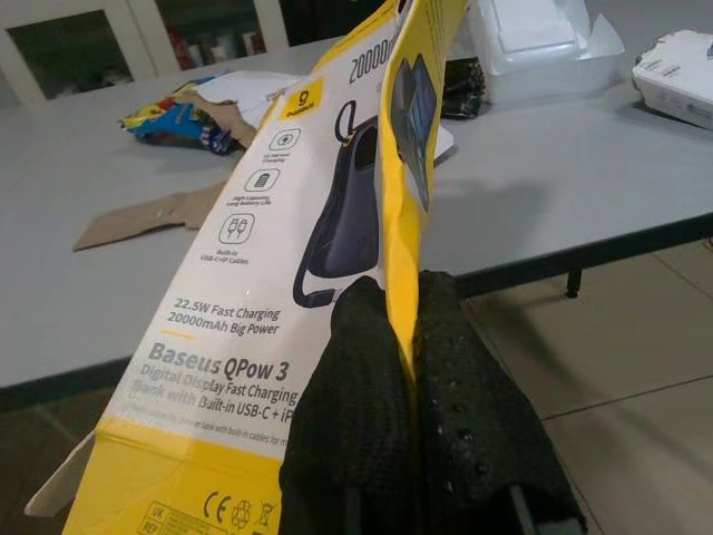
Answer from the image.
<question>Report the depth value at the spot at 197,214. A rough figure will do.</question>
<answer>32 centimeters</answer>
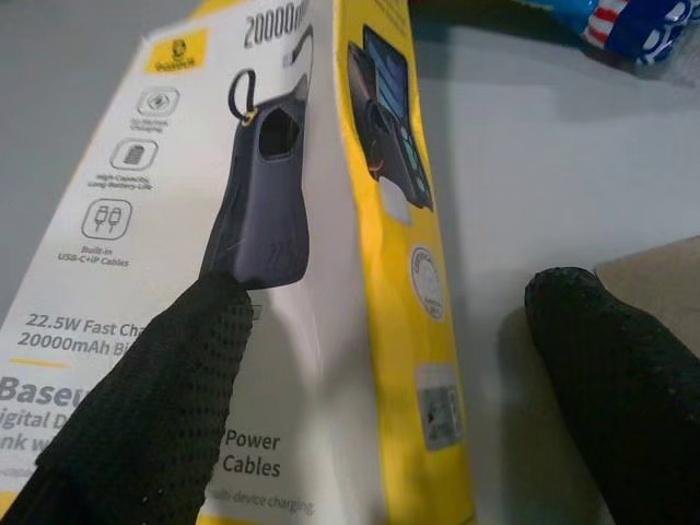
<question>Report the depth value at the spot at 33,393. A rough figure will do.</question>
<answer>10 centimeters</answer>
